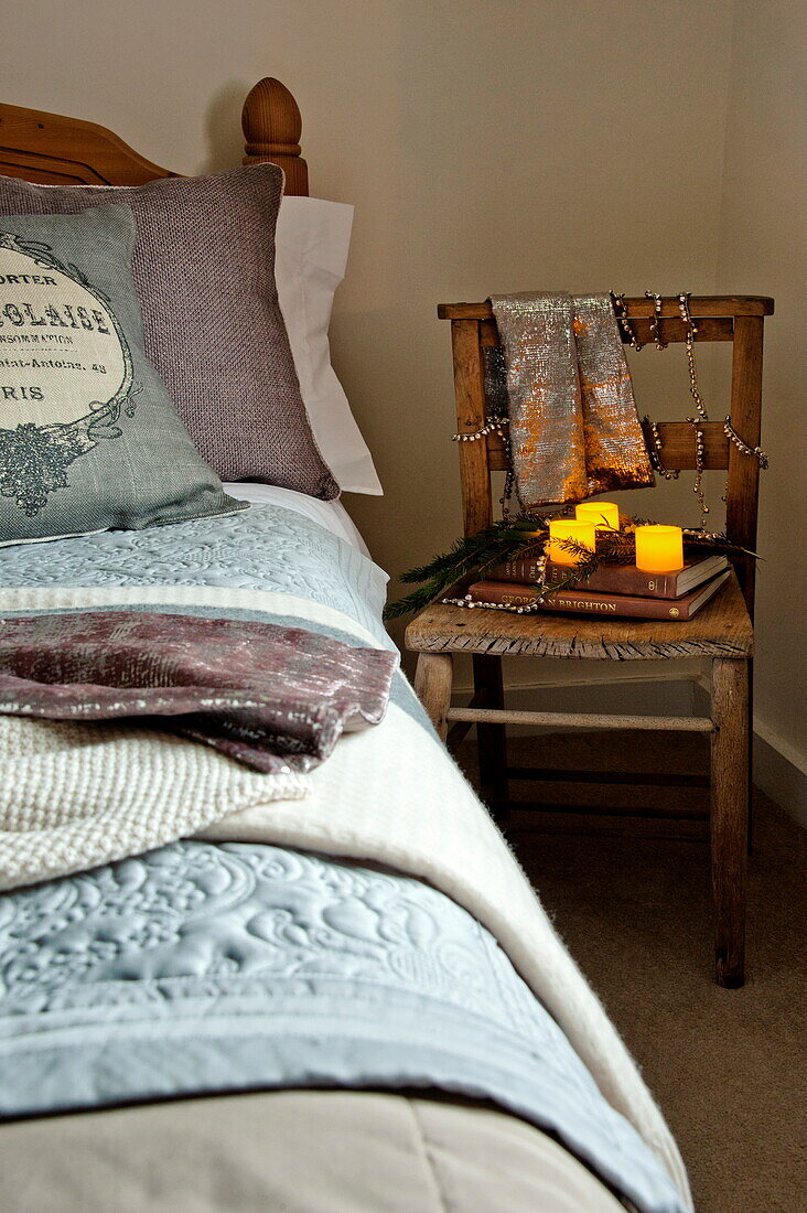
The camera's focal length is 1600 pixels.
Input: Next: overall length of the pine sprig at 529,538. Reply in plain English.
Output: Probably 0.42m.
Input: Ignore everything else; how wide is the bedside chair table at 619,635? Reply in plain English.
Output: The bedside chair table at 619,635: about 0.38m.
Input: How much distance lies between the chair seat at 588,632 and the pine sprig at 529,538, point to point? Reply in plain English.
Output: That's roughly 0.20m.
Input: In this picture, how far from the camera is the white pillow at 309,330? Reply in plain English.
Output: Maybe 2.08m.
